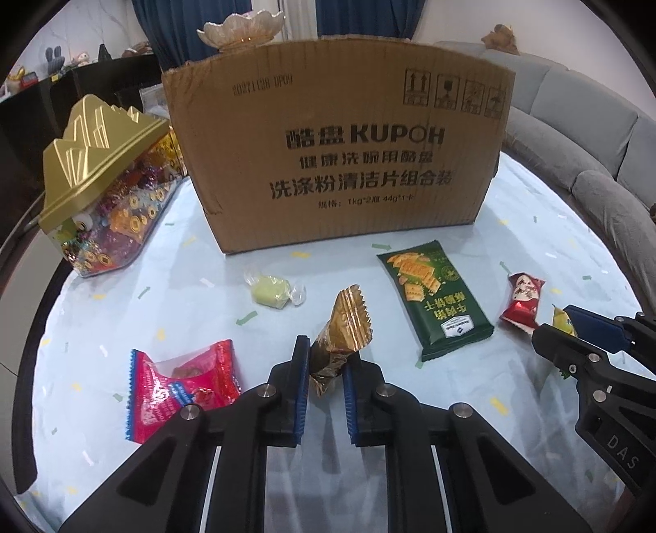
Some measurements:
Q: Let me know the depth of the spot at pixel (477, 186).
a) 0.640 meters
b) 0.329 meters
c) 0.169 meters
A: c
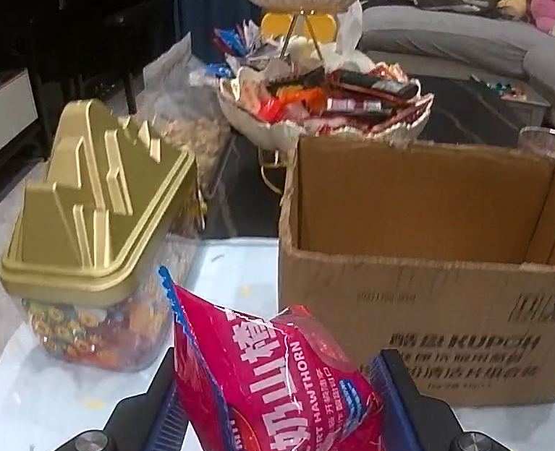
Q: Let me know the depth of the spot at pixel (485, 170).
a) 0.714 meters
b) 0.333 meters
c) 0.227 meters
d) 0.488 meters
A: b
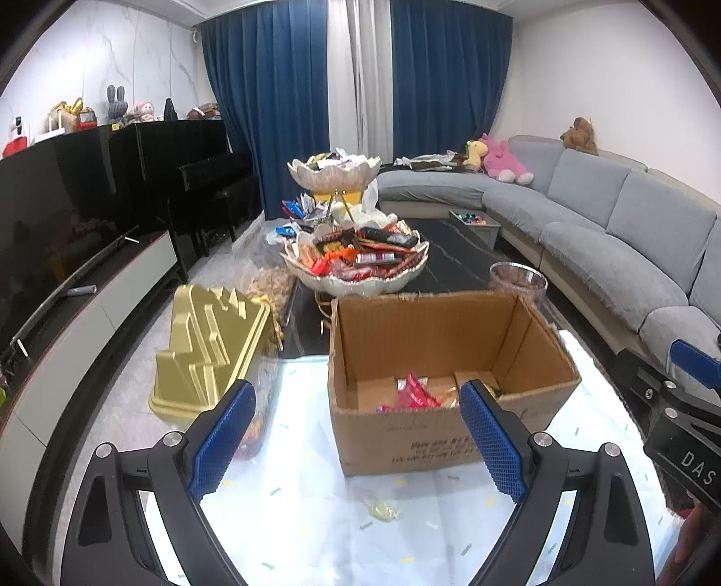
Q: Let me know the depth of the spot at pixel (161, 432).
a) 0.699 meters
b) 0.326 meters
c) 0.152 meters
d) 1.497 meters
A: a
